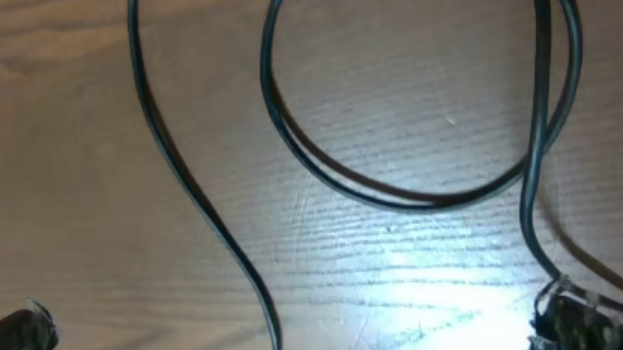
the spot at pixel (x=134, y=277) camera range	31 centimetres
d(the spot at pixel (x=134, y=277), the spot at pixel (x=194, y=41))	16 centimetres
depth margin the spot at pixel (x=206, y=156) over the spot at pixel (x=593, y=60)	6 centimetres
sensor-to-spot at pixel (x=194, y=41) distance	24 centimetres
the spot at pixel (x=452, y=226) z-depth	24 centimetres
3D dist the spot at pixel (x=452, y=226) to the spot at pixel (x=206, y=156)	13 centimetres
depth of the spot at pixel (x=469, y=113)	22 centimetres
